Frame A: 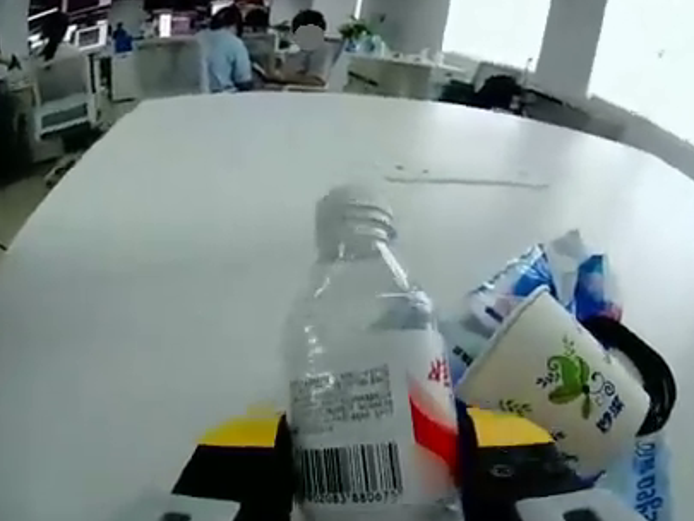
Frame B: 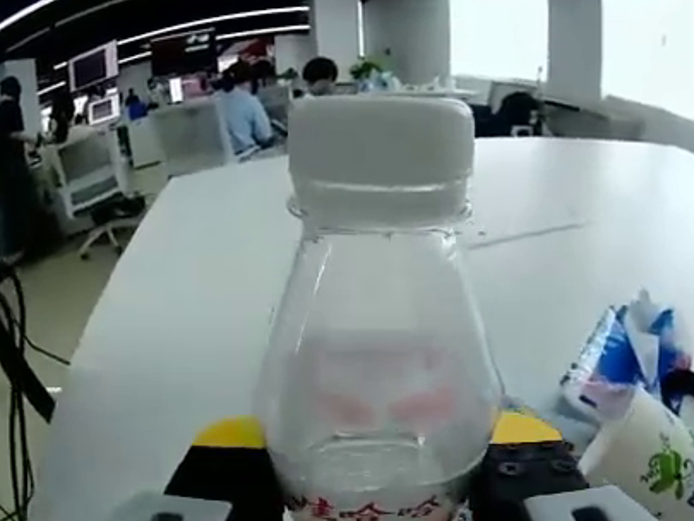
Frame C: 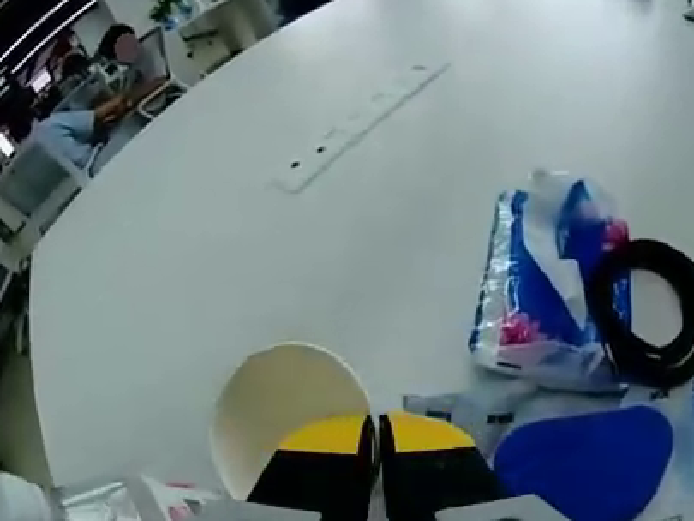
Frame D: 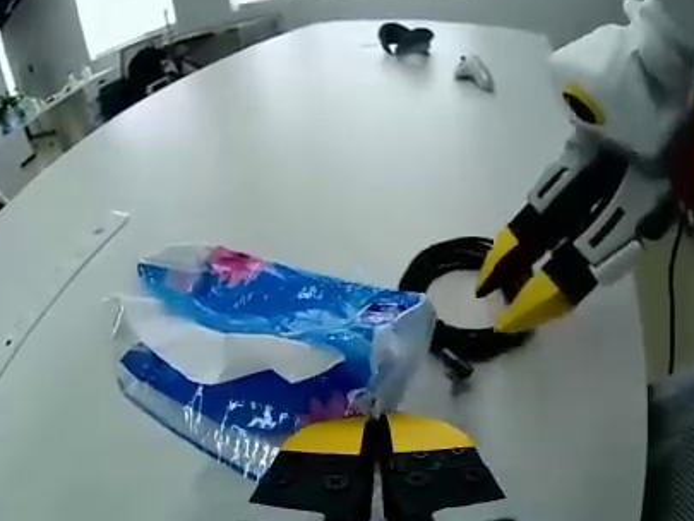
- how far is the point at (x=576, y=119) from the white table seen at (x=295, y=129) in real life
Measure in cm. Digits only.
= 44.2
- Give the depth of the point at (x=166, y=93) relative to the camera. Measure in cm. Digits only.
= 89.7
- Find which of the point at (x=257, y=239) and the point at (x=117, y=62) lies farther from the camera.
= point at (x=117, y=62)
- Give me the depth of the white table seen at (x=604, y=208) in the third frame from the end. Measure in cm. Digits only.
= 52.9
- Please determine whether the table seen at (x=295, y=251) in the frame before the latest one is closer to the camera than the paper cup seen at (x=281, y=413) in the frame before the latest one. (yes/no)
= no
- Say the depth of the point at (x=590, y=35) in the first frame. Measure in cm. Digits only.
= 191.6
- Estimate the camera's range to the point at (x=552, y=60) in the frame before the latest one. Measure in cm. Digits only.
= 37.5
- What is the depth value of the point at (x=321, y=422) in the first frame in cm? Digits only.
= 9.4
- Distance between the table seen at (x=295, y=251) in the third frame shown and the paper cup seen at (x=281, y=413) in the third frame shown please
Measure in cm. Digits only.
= 19.7
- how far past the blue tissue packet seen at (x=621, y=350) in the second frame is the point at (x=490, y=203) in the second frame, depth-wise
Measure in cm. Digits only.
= 33.7
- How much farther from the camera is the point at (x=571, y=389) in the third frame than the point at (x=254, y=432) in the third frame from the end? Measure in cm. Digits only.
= 7.4
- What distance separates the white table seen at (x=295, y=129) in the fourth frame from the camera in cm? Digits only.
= 53.1
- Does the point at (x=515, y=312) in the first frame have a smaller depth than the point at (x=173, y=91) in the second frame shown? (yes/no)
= yes
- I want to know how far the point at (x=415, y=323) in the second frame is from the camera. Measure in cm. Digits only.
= 6.9
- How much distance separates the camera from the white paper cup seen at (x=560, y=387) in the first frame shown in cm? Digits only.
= 12.5
